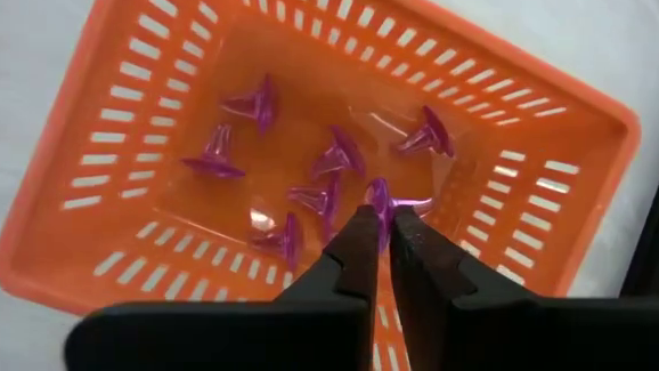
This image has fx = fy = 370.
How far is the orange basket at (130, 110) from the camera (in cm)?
10.2
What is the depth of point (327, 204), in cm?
15.7
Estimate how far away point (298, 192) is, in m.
0.155
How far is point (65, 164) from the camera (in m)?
0.097
